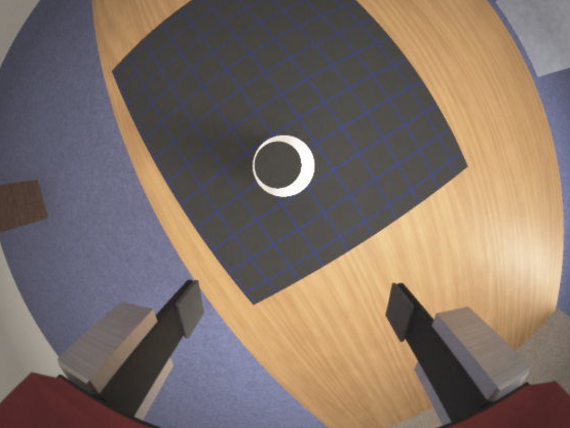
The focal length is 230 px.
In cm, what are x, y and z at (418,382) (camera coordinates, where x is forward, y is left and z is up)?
(33.0, -27.4, -35.4)

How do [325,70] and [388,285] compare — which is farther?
[388,285]

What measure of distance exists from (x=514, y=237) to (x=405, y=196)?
0.848ft

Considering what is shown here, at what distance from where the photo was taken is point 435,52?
0.22 m

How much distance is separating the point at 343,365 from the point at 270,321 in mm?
158

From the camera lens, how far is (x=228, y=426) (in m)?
1.57

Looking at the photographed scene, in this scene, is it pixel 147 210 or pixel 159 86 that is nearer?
pixel 159 86

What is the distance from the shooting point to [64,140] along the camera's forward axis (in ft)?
3.70

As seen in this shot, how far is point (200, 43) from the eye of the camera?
244 mm

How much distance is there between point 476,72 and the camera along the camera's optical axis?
0.22m

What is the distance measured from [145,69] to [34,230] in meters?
2.64

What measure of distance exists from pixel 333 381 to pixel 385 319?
0.533 feet

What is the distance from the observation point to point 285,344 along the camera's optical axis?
1.059 ft

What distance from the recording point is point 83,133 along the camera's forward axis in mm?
1107

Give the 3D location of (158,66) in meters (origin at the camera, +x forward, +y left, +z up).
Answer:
(0.253, 0.188, 0.216)

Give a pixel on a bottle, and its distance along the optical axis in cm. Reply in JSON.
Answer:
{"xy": [283, 165], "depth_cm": 14.1}

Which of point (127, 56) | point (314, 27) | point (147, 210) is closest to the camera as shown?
point (314, 27)

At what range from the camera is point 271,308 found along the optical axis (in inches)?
12.23
